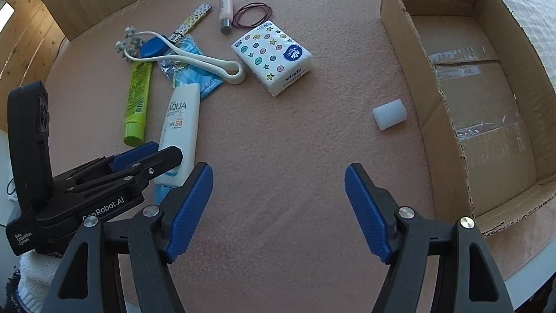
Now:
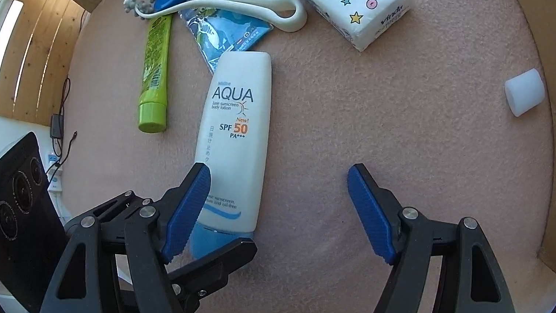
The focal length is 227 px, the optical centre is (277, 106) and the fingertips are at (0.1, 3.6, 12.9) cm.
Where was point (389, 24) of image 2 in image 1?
[293, 80]
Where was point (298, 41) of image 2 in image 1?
[238, 90]
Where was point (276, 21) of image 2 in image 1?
[226, 76]
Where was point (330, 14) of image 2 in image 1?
[257, 74]
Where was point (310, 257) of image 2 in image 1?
[243, 226]
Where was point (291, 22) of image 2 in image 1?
[235, 78]
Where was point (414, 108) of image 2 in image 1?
[305, 129]
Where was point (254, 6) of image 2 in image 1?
[213, 65]
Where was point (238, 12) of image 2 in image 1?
[202, 68]
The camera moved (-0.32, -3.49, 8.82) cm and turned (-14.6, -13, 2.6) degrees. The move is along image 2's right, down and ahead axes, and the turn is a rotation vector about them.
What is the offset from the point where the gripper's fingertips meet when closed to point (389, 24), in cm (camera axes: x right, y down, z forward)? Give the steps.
Match in image 1: (293, 80)
Lens distortion: too large to triangulate
Estimated depth ≈ 11.6 cm
Right of the camera ≈ 6.6 cm
Down from the camera ≈ -4.9 cm
From the fingertips = (right, down, depth) − fingertips = (6.6, -4.9, 11.6) − (0.1, 3.6, 12.9) = (6.5, -8.5, -1.3) cm
Between the fingers? no
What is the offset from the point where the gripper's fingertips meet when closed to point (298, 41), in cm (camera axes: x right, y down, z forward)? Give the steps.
Match in image 1: (238, 90)
Lens distortion: small
With the camera's turn undone = (238, 90) rotated by (14.6, 13, -2.6) degrees = (287, 31)
Shift in x = 287 − 298 = -11 px
Pixels from centre = 287 − 277 = 10 px
Depth = (focal length × move right − pixels from centre × move ahead) / shift = (227 × (-0.32) − 10 × 8.82) / (-11) = (-72.64 − 88.2) / (-11) = -160.84 / (-11) = 14.6 cm
Right of the camera = (x − centre x) × depth / focal length = (298 − 277) × 14.6 / 227 = 1.4 cm
Down from the camera = (y − centre y) × depth / focal length = (41 − 106) × 14.6 / 227 = -4.2 cm
From the fingertips = (right, down, depth) − fingertips = (1.4, -4.2, 14.6) − (0.1, 3.6, 12.9) = (1.3, -7.8, 1.7) cm
Between the fingers? no
